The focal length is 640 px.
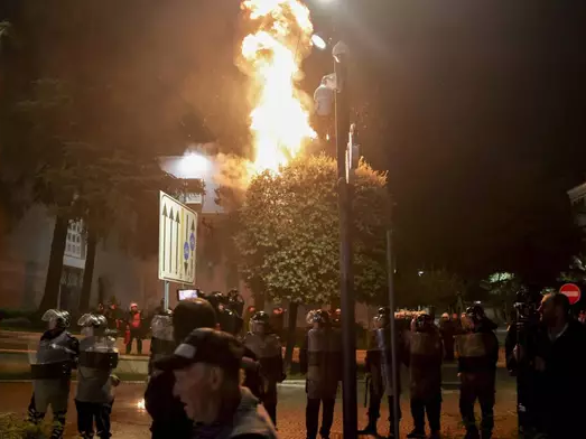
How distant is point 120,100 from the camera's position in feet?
85.3

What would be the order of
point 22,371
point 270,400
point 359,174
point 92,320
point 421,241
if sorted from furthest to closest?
point 421,241 > point 359,174 > point 22,371 > point 270,400 > point 92,320

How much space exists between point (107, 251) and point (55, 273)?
1316cm

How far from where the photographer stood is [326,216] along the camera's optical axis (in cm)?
2072

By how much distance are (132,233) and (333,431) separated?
1868cm

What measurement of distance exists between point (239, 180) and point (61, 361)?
18.7 m

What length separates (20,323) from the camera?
23780 mm

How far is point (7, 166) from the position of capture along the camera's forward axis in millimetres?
26698

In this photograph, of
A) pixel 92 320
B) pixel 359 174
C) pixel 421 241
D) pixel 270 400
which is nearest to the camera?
pixel 92 320

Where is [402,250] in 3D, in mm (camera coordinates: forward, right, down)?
(35007, 6059, 1698)

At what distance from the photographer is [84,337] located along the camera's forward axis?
7420 mm

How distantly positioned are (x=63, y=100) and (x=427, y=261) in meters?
21.9

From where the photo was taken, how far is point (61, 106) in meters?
24.7

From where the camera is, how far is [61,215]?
24590 millimetres

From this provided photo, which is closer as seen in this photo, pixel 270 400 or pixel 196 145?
pixel 270 400

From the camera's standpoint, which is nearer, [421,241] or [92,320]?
[92,320]

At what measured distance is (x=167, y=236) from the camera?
37.0ft

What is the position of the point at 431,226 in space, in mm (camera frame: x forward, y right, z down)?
(36104, 7911, 413)

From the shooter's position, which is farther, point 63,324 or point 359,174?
point 359,174

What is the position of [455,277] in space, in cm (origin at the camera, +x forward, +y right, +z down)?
(3661, 939, 333)

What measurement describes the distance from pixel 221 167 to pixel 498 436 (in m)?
23.9

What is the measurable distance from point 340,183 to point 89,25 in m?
22.0

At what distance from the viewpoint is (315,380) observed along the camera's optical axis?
915cm
